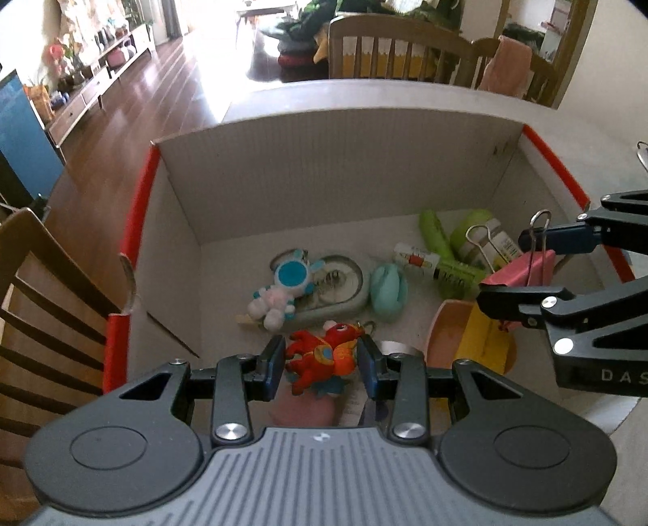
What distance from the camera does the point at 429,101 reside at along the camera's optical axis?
0.393 m

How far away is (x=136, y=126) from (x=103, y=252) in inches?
44.77

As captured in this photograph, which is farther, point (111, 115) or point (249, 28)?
point (249, 28)

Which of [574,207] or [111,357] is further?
[574,207]

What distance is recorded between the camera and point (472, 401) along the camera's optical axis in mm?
69

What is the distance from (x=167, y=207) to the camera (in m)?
0.172

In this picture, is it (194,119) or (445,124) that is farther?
(194,119)

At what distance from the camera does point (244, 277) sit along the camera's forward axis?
229mm

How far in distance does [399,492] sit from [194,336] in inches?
6.98

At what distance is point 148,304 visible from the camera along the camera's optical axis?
12.7 centimetres

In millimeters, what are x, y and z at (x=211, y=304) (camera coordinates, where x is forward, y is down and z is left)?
(217, 26, 82)

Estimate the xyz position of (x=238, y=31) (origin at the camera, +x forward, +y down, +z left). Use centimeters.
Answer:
(231.6, -244.1, 84.3)

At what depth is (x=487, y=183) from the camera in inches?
9.41

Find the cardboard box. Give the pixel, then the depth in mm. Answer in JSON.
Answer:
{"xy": [324, 170], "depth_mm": 209}

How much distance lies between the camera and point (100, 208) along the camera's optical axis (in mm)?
1271

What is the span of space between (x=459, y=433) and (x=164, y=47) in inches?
175.36

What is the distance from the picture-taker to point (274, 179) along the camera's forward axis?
0.678 feet

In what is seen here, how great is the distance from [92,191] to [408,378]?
1.894 metres
